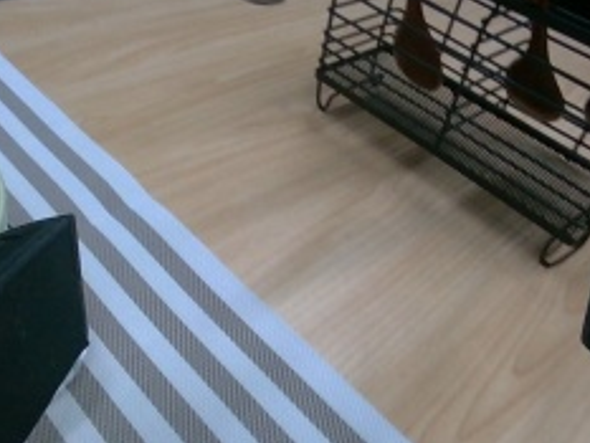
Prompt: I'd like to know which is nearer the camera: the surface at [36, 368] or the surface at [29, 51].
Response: The surface at [36, 368]

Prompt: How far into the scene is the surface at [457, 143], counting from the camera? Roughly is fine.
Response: 398 millimeters

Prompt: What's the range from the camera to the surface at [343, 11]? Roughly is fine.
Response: 537 millimeters

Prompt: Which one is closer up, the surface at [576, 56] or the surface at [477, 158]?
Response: The surface at [477, 158]

